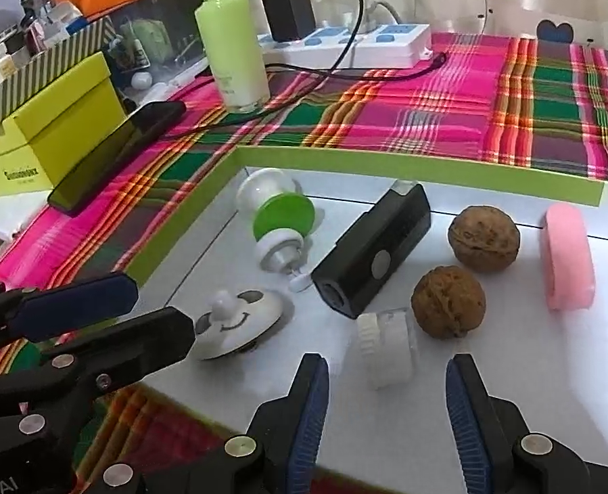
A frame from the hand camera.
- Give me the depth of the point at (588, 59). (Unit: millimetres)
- 318 mm, roughly.
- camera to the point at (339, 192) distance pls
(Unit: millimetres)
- It's roughly 231 mm from the lens.
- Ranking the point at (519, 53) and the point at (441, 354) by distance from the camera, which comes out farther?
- The point at (519, 53) is further away.
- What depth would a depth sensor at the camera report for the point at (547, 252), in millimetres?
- The camera is 154 mm from the point at (547, 252).
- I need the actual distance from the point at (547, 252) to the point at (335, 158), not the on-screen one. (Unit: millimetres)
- My estimate is 116 mm.
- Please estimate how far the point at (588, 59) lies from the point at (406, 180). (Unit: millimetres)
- Around 311 mm, point to point.
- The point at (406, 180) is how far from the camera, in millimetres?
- About 190 mm.
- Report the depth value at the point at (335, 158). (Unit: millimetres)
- About 215 mm from the camera.
